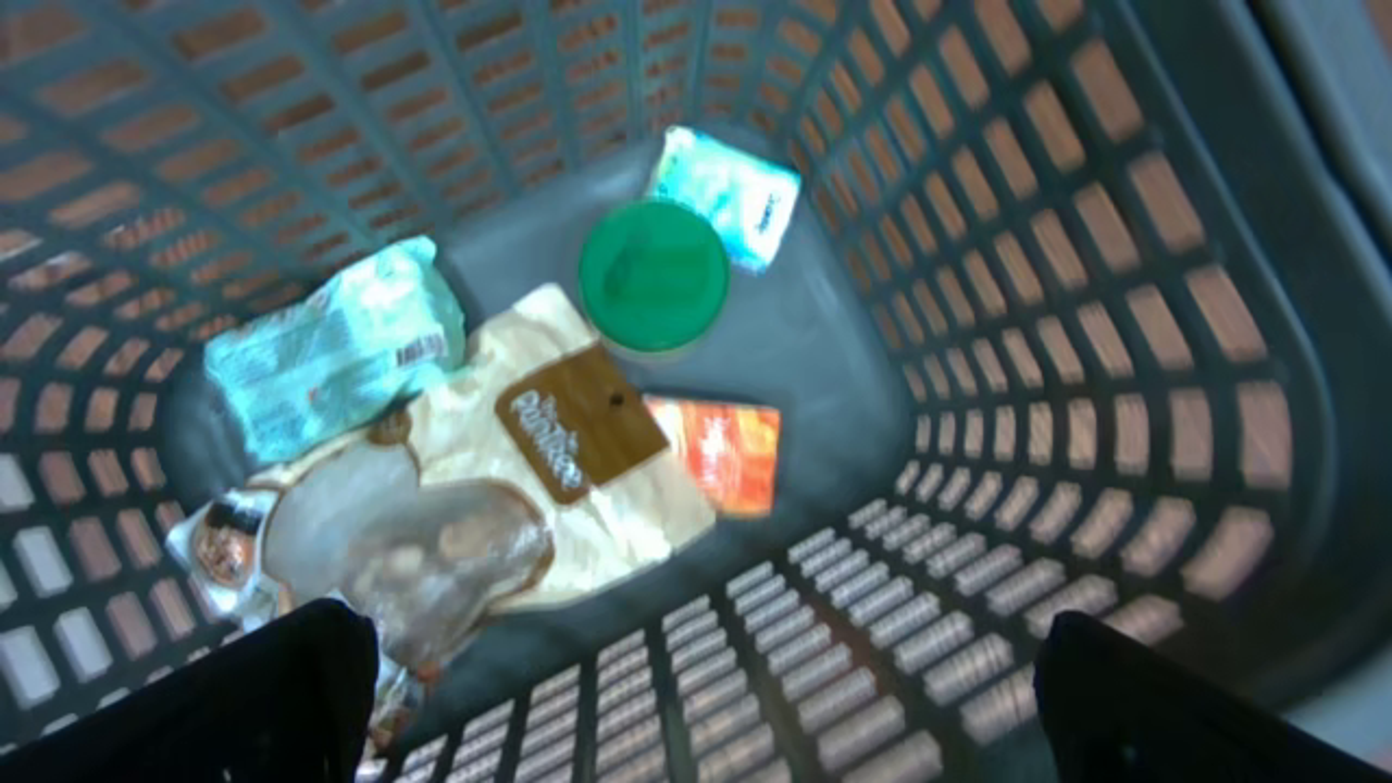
If you cropped inward from the right edge of this photo, which would be cut off first, the teal-green wrapper or the green cap seen at 655,262?
A. the green cap B. the teal-green wrapper
=> A.
Someone behind the camera has a finger on the green cap seen at 655,262. Should I tell them to slide it right or left to reach the teal-green wrapper?
A. right B. left
=> B.
